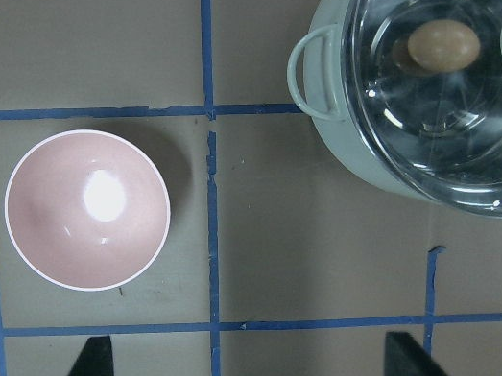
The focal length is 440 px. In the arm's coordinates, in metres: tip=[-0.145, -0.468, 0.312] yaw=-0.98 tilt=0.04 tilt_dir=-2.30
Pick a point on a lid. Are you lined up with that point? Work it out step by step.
Lid: at (429, 83)
Going straight down, the gripper lands at: (219, 197)
Error right in the image ≈ 0.183 m
Error up in the image ≈ 0.112 m
Image right, in the arm's axes = (cos(yaw), sin(yaw)) = (cos(-0.98), sin(-0.98)) = (0.557, -0.830)
Image up, in the arm's axes = (-sin(yaw), cos(yaw)) = (0.830, 0.557)
Move = error right × image right + error up × image up = 0.183 × (0.557, -0.830) + 0.112 × (0.830, 0.557) = (0.195, -0.090) m
Goal = tip + move = (-0.145, -0.468) + (0.195, -0.090) = (0.050, -0.558) m
Distance to move = √(0.195² + (-0.090)²) = 0.215 m
Lined up (within 0.02 m)? 0.215 ≥ 0.02, so no
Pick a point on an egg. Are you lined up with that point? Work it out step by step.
Egg: at (443, 46)
Going straight down, the gripper lands at: (219, 197)
Error right in the image ≈ 0.175 m
Error up in the image ≈ 0.138 m
Image right, in the arm's axes = (cos(yaw), sin(yaw)) = (cos(-0.98), sin(-0.98)) = (0.557, -0.830)
Image up, in the arm's axes = (-sin(yaw), cos(yaw)) = (0.830, 0.557)
Move = error right × image right + error up × image up = 0.175 × (0.557, -0.830) + 0.138 × (0.830, 0.557) = (0.212, -0.068) m
Goal = tip + move = (-0.145, -0.468) + (0.212, -0.068) = (0.067, -0.536) m
Distance to move = √(0.212² + (-0.068)²) = 0.223 m
Lined up (within 0.02 m)? 0.223 ≥ 0.02, so no
